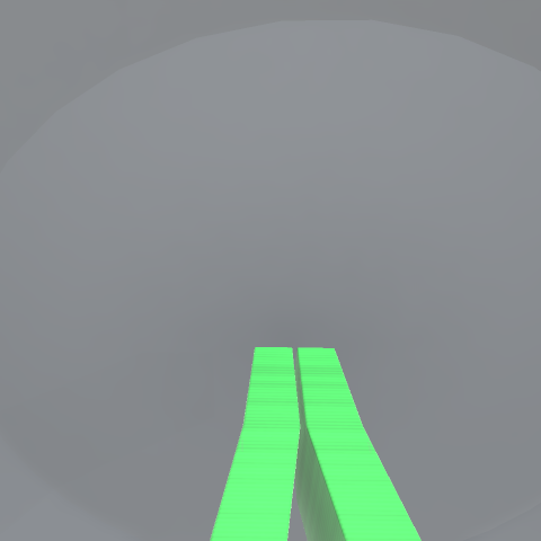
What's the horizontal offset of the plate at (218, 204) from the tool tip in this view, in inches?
Left 0.5 in

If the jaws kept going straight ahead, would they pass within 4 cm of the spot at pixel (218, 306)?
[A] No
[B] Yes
B

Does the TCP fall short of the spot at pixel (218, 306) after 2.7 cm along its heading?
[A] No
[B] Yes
A

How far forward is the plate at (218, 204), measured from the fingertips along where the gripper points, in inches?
0.5 in

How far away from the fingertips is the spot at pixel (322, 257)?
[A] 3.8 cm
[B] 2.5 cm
B

